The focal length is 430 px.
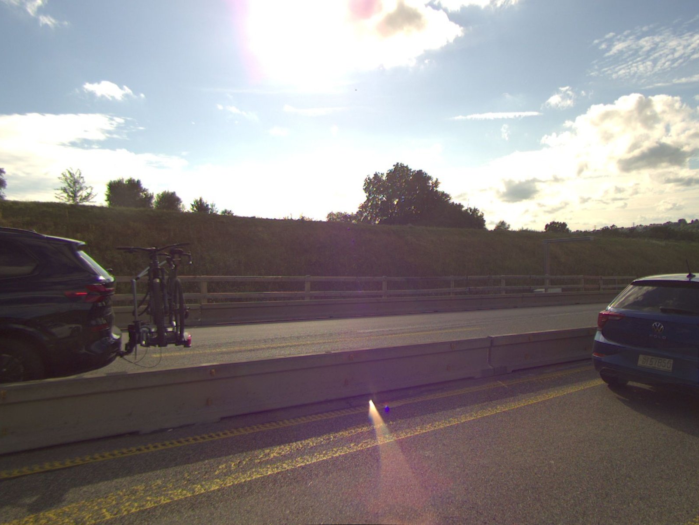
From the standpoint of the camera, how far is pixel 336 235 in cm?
5756

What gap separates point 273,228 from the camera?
54.0 m

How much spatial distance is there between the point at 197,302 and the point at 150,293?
0.56 meters

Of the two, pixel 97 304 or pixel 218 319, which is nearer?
pixel 97 304

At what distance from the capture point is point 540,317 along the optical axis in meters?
12.0

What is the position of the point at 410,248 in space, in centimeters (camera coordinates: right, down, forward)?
(875, -187, 6142)

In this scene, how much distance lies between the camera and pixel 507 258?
229 ft

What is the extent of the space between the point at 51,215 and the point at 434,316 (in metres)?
43.8

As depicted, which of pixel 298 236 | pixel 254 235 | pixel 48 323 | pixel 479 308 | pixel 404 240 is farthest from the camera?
pixel 404 240

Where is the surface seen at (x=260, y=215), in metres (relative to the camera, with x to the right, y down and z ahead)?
(-11.40, -5.89, 55.79)

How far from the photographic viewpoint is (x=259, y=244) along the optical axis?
4979 centimetres

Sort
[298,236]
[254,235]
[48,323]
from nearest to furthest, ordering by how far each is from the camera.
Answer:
[48,323]
[254,235]
[298,236]

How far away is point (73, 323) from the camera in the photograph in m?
4.33

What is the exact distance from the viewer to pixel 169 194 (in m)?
60.9

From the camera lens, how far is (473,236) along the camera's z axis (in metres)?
74.2

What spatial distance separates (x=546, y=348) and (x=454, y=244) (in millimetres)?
62580

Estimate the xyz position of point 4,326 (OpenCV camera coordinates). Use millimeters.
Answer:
(-3152, 558, 3990)

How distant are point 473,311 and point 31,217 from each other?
4370cm

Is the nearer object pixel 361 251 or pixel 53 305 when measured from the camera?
pixel 53 305

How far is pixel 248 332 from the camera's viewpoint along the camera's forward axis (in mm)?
5179

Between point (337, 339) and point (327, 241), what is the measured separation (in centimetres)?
4680

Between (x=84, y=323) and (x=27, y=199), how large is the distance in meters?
48.9

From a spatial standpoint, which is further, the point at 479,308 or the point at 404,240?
the point at 404,240
